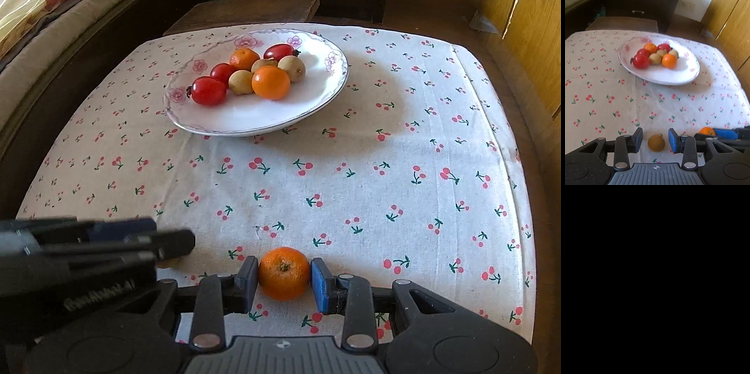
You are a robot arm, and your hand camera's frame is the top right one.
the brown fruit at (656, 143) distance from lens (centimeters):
15.3
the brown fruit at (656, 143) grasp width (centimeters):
2.5
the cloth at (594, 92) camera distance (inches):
7.4
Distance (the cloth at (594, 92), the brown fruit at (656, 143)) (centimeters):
13.7
